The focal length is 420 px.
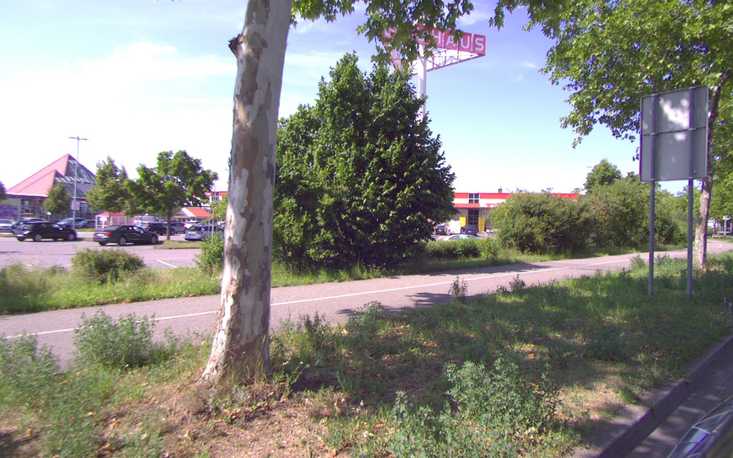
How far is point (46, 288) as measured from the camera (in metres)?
8.20

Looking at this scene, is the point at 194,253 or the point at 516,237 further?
the point at 516,237

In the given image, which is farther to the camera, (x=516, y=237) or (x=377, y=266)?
(x=516, y=237)

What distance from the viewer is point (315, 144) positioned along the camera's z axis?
539 inches

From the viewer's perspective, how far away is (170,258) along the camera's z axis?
2100 centimetres

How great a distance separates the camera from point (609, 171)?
157 feet

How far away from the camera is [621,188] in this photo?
28.8 meters

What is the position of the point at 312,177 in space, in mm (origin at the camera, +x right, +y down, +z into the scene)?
(-1571, -1464, 12224)

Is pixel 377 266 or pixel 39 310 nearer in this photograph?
pixel 39 310

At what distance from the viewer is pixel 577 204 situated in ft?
75.6

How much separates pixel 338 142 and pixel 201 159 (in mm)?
23067

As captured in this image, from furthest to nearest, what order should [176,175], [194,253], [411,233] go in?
[176,175], [411,233], [194,253]

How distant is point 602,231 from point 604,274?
18046 millimetres

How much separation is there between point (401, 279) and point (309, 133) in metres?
6.14

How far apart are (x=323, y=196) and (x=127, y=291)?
4.87m

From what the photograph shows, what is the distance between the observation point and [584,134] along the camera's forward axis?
15.4m

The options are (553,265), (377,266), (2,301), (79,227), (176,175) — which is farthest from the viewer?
(79,227)

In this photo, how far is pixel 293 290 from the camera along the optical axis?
30.7 feet

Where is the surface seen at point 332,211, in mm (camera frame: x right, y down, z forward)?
(-1028, -509, 12547)

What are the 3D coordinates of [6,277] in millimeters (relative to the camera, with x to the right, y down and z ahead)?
(-6703, 864, 7869)

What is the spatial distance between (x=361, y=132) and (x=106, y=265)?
791 cm

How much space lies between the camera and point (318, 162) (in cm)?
1308

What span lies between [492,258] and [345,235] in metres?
6.34
